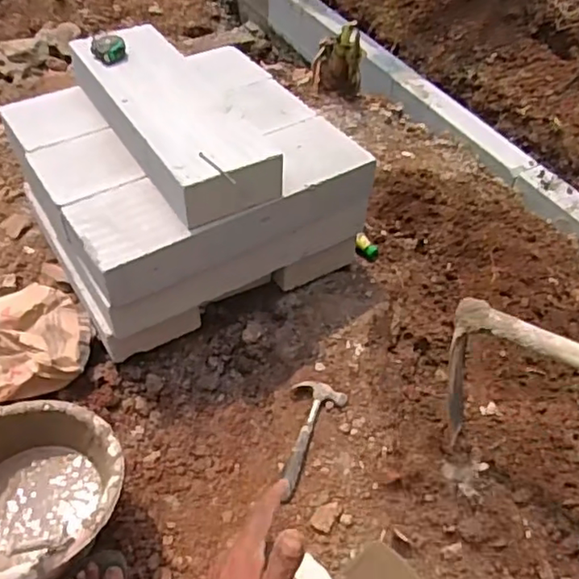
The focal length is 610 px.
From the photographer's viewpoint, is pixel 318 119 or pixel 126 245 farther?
pixel 318 119

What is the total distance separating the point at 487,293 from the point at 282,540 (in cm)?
130.7

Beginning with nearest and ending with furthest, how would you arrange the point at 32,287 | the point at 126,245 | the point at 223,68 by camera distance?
1. the point at 126,245
2. the point at 32,287
3. the point at 223,68

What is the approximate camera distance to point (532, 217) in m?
1.875

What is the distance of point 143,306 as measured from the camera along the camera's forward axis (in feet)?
3.890

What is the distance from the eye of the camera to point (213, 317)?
55.30 inches

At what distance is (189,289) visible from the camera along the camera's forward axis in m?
1.245

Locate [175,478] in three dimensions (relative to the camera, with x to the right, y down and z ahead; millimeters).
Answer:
(-222, 367, 1175)

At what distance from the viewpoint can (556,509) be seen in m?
1.294

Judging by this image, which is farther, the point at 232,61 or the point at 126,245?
the point at 232,61

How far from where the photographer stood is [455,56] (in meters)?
2.564

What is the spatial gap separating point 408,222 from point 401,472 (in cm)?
79.1

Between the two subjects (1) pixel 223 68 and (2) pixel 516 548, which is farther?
(1) pixel 223 68

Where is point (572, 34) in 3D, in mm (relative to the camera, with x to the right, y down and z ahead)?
(1134, -1024, 2428)

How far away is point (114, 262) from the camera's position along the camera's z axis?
1.067 meters

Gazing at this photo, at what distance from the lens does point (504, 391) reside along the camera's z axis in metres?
1.482

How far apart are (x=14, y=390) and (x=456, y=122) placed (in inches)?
68.24

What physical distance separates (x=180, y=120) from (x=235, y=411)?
605 mm

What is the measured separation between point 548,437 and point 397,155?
3.062ft

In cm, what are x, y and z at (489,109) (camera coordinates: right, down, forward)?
(80.8, -72.9, 244.9)

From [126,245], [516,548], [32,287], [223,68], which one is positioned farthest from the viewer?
[223,68]

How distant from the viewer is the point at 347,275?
4.960 feet

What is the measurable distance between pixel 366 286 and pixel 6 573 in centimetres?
96.9
